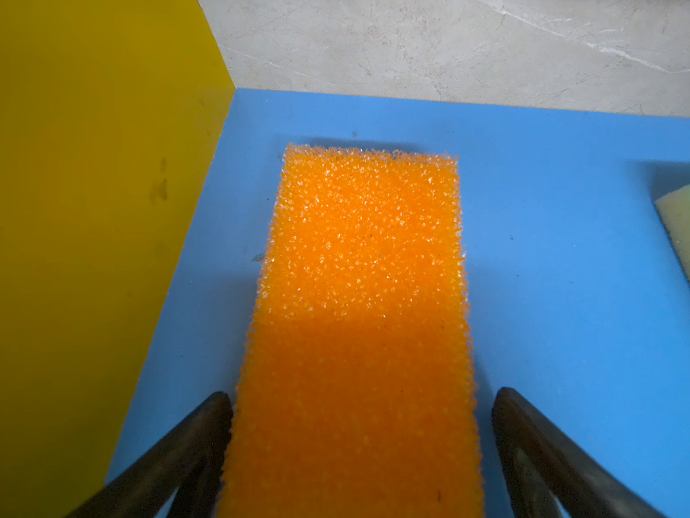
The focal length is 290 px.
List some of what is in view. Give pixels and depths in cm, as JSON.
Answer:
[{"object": "orange sponge", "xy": [365, 292], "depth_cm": 9.4}]

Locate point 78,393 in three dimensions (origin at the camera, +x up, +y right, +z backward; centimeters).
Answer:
(-3.5, -7.3, -8.6)

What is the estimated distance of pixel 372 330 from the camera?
9.0 cm

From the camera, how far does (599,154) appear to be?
133mm

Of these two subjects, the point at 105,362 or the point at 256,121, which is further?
the point at 256,121

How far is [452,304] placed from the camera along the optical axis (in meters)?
0.092

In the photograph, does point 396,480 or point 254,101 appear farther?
point 254,101

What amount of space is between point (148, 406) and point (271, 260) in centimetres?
6.2

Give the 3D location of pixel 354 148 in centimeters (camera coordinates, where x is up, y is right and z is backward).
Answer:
(5.1, 0.5, -14.0)

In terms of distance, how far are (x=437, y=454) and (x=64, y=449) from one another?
100 millimetres

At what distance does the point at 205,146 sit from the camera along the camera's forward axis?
0.134 metres

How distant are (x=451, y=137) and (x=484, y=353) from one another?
9.6 centimetres

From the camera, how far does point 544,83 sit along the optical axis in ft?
0.973

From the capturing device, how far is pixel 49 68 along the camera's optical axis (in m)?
0.070

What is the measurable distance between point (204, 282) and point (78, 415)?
0.049 metres

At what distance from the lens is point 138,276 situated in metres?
0.103

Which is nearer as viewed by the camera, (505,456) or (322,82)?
(505,456)

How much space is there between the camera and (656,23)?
0.237 metres
